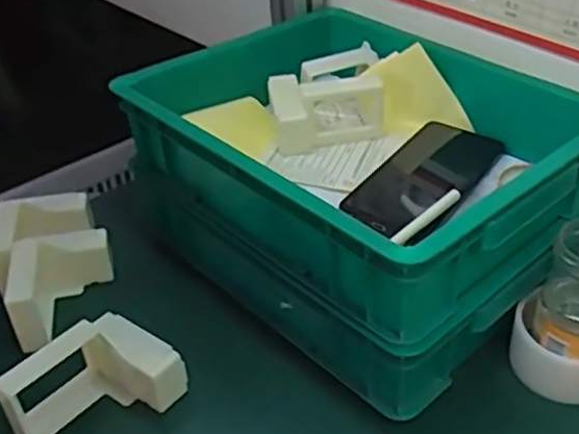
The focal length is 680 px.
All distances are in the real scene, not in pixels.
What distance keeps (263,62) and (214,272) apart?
0.221m

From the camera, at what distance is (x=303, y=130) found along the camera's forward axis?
1.993ft

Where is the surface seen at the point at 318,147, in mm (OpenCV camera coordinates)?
(27, -64, 624)

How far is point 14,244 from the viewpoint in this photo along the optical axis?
58.4 centimetres

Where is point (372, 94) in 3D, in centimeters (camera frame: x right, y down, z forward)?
(7.5, -11.1, 61.4)

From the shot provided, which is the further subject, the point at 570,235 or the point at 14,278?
the point at 14,278

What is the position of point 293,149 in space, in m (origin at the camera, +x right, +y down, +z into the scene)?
(0.004, -0.061, 0.621)

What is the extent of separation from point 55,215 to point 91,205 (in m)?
0.036

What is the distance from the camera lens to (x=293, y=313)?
0.526 m

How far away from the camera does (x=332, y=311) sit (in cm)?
47.3

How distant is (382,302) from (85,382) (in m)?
0.237

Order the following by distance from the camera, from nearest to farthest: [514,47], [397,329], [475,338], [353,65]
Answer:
1. [397,329]
2. [475,338]
3. [514,47]
4. [353,65]

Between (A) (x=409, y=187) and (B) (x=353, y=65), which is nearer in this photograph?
(B) (x=353, y=65)

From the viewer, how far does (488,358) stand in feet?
1.674

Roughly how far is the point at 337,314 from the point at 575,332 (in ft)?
0.541

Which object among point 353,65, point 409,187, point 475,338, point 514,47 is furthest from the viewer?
point 409,187

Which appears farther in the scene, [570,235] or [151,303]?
[151,303]

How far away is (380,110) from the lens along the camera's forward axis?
61.8 centimetres

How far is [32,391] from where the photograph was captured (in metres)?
0.486

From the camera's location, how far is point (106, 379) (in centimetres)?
52.7

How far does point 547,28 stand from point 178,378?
395 mm

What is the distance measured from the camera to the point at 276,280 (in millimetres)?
533

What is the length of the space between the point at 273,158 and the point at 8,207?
0.228 m
